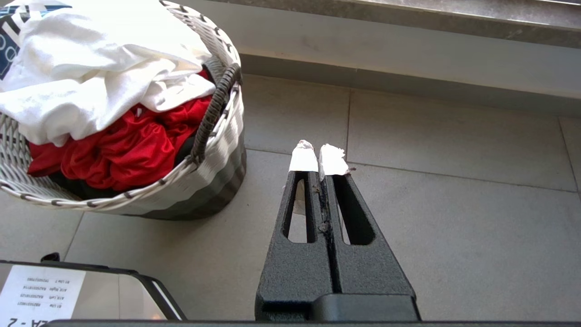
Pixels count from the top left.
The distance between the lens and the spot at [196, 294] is 630 mm.
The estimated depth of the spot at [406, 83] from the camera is 806 mm.
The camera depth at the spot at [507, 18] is 594 mm.
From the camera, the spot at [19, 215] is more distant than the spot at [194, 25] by 197 mm.
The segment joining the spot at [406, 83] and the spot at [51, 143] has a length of 781 mm.
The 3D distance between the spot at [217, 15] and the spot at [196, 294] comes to 627 mm.
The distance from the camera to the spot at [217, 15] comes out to 688 mm.
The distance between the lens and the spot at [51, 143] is 404 mm.
